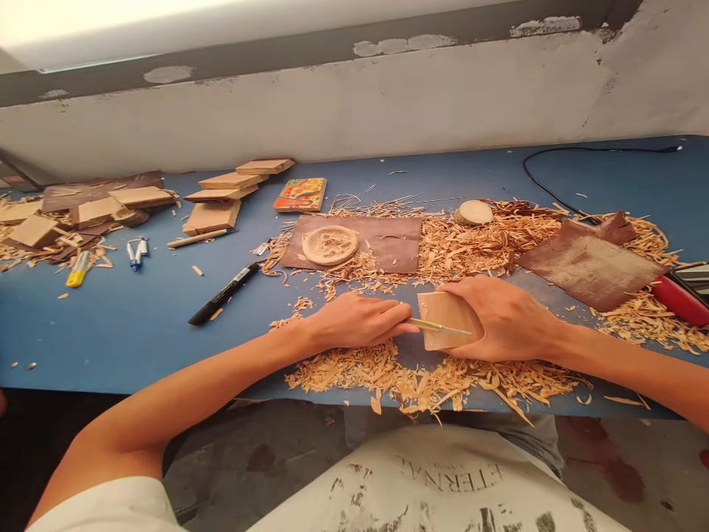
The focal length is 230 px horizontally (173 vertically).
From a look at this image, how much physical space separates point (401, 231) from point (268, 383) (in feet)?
1.084

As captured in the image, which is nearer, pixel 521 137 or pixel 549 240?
pixel 549 240

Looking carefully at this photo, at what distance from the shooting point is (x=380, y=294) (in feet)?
1.101

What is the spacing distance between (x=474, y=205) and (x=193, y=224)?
0.511 m

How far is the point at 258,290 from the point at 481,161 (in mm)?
534

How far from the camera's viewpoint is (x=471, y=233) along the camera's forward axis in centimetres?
34.7

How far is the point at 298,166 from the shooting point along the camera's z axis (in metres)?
0.588

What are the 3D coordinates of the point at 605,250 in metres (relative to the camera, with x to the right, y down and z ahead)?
(0.336, -0.027, 0.269)

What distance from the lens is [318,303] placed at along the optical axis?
1.162 feet

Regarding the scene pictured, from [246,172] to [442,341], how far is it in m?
0.565

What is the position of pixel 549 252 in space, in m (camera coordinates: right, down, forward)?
(0.280, -0.026, 0.298)

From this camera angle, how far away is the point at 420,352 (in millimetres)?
284

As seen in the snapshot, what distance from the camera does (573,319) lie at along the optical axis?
0.851 feet

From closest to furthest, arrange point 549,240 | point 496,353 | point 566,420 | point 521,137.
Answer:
point 496,353, point 549,240, point 521,137, point 566,420

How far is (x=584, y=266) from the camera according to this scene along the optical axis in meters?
0.275

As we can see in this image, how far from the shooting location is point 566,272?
0.282 meters

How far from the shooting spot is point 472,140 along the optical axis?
0.467 m

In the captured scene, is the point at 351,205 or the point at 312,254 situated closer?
the point at 312,254

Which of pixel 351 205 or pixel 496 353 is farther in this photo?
pixel 351 205

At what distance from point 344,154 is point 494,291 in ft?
1.752

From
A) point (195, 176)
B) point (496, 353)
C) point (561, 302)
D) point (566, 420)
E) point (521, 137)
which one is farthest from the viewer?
point (566, 420)

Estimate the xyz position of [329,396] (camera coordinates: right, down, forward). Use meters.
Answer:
(-0.027, 0.200, 0.279)

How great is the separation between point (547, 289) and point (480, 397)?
0.648 ft
